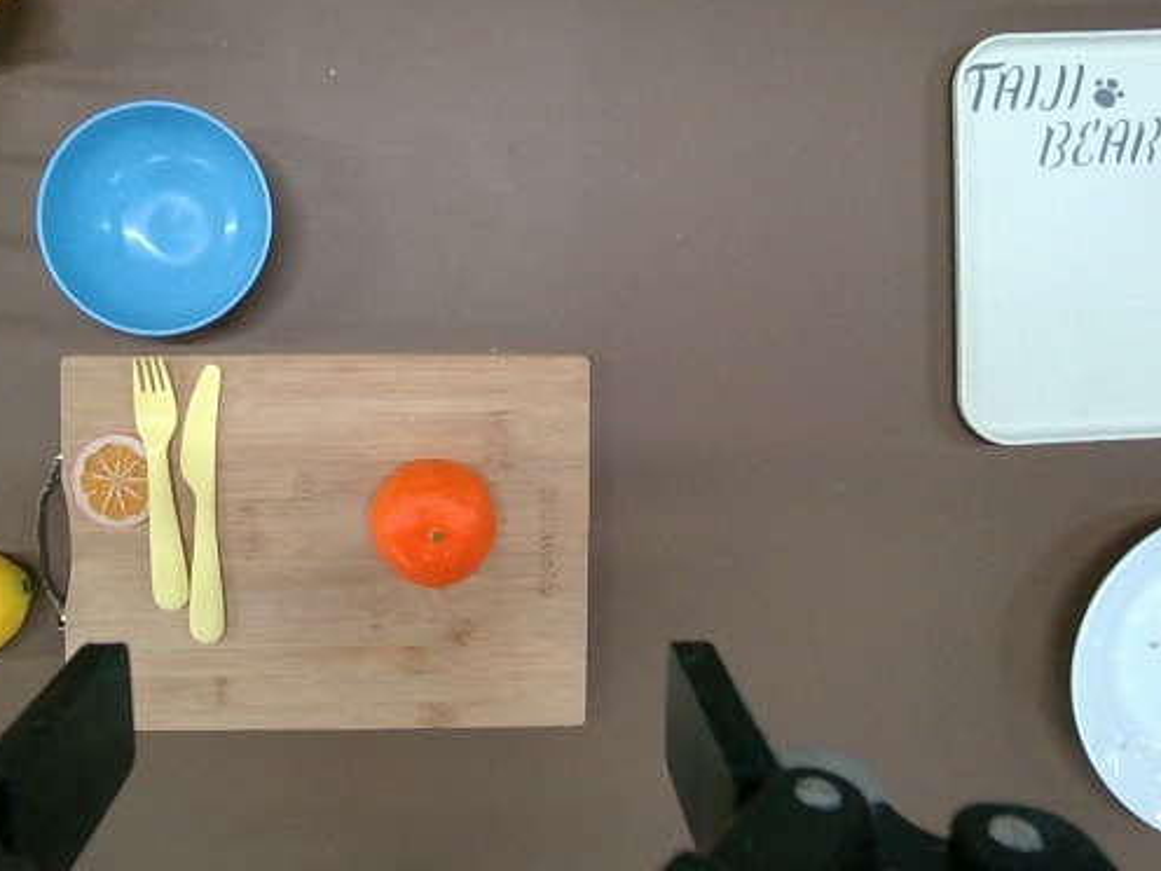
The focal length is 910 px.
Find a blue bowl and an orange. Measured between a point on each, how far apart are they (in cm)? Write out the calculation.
Blue bowl: at (153, 204), depth ≈ 56.4 cm
Orange: at (434, 518), depth ≈ 51.5 cm
Offset in the image plane ≈ 25.5 cm
Depth offset = 56.4 − 51.5 = 4.9 cm
Straight-line distance = √(offset in the image plane² + depth offset²) = √(25.5² + 4.9²) = 26.0 cm
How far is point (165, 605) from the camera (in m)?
0.566
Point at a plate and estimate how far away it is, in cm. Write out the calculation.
Pixel: (1136, 666)
Opposite edges: (1136, 549), (1136, 813)
Apparent size = 813 − 549 = 264 px
Real size ≈ 17.2 cm
Distance from the camera = focal length × real size ÷ apparent size = 910 × 17.2 ÷ 264 = 59.3 cm
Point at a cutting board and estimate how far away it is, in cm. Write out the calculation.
Pixel: (335, 642)
Opposite edges: (71, 543), (586, 543)
Apparent size = 586 − 71 = 515 px
Real size ≈ 32.5 cm
Distance from the camera = focal length × real size ÷ apparent size = 910 × 32.5 ÷ 515 = 57.4 cm
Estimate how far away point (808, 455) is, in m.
0.595
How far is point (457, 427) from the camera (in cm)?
57.4
